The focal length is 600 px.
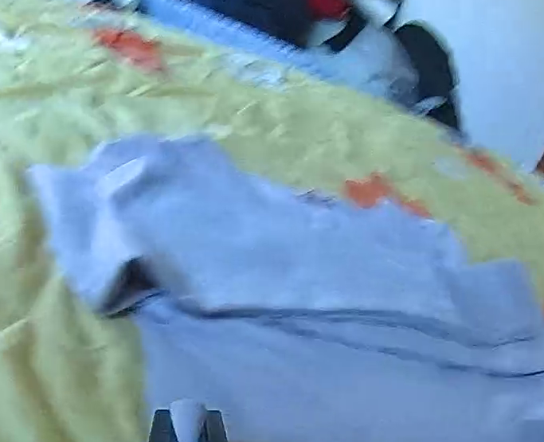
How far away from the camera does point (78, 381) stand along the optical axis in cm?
22.7

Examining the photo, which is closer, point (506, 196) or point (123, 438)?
point (123, 438)

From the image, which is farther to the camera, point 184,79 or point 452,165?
point 452,165

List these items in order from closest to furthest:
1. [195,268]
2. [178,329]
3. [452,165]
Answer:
[178,329] < [195,268] < [452,165]

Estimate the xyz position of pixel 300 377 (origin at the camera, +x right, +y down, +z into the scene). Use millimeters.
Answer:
(15, 77, 290)

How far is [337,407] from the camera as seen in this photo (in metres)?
0.284

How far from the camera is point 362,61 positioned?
1.859 m

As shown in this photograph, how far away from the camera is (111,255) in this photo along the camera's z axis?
267mm

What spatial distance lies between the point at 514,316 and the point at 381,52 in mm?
1575

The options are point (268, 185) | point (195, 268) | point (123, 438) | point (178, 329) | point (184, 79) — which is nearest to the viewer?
point (123, 438)

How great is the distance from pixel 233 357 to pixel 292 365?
34 mm

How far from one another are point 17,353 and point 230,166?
0.255 meters

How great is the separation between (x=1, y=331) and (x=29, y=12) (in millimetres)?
503

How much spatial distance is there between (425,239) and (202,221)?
23.2 centimetres

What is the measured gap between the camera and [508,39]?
2173 mm

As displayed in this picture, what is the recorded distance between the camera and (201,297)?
0.297 meters

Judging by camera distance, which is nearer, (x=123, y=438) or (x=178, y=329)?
(x=123, y=438)

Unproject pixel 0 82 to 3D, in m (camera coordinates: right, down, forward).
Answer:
(-0.201, -0.109, 0.410)

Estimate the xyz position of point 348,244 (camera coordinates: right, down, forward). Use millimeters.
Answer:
(55, 17, 430)

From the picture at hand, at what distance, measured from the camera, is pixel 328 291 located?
0.360 metres

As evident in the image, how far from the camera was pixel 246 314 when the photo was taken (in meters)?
0.307

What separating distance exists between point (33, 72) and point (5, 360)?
1.026ft

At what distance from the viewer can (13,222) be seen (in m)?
0.288
